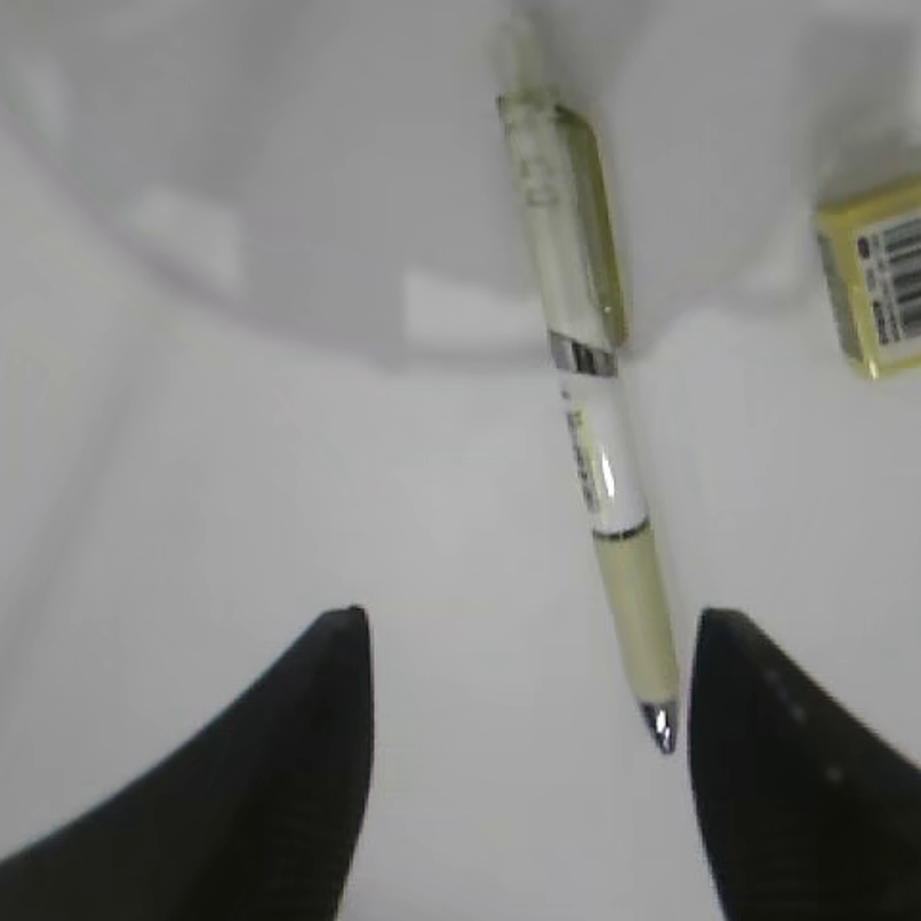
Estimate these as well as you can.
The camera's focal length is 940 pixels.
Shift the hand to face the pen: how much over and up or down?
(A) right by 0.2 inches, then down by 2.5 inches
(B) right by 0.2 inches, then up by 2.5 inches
B
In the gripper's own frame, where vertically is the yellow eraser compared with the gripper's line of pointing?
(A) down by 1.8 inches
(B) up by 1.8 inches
B
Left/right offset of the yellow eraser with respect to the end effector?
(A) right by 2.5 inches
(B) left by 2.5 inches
A
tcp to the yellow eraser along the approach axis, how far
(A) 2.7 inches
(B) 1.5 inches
A
